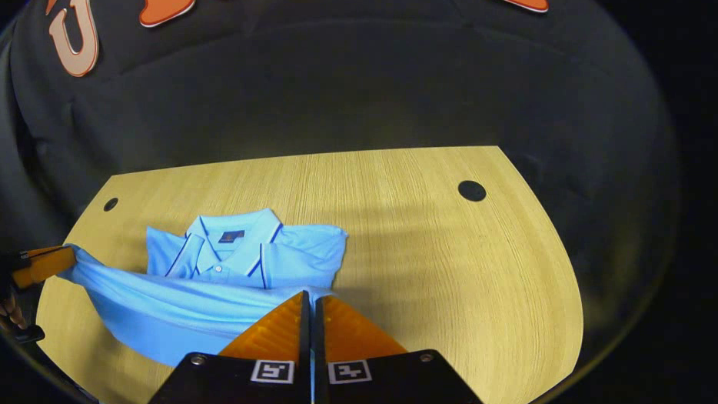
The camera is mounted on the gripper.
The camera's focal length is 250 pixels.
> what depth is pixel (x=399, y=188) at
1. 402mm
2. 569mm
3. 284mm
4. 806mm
1
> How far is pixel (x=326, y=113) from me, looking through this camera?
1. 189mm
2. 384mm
2
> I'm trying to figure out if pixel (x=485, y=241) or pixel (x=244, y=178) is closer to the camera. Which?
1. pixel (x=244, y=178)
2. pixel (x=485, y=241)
2
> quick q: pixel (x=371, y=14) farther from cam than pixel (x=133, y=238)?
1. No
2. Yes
1
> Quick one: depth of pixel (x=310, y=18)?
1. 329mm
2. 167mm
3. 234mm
3
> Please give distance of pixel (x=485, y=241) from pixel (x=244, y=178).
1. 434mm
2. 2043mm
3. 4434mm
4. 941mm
1
